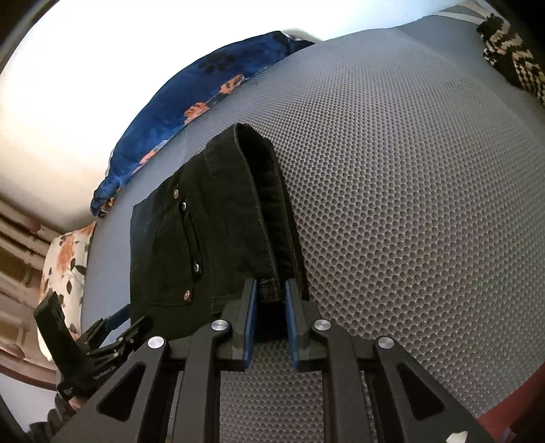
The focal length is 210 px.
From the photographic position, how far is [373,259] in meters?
0.14

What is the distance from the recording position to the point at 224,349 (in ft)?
0.23

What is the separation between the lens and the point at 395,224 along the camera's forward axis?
13.7cm

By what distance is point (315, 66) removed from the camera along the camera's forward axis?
10.89 inches

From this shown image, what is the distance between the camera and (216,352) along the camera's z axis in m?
0.07

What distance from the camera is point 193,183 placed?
0.20m

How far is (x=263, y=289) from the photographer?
134 millimetres

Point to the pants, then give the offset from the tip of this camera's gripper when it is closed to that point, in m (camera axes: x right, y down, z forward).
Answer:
(218, 222), offset (-0.043, -0.043, 0.037)

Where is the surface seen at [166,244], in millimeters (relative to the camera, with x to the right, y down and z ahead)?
(-113, 15, 208)

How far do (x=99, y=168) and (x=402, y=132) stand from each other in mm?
863

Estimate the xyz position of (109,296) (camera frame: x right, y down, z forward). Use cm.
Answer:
(-37.0, 15.1, 35.9)

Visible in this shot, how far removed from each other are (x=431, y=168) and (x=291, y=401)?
216mm

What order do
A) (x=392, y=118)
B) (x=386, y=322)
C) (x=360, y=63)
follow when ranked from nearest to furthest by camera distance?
(x=386, y=322)
(x=392, y=118)
(x=360, y=63)

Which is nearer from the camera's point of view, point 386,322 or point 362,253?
point 386,322

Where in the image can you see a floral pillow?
(65, 262)

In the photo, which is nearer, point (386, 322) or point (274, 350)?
point (386, 322)

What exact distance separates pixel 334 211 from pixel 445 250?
0.10 meters

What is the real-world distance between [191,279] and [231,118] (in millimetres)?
284

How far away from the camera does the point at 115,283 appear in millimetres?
353
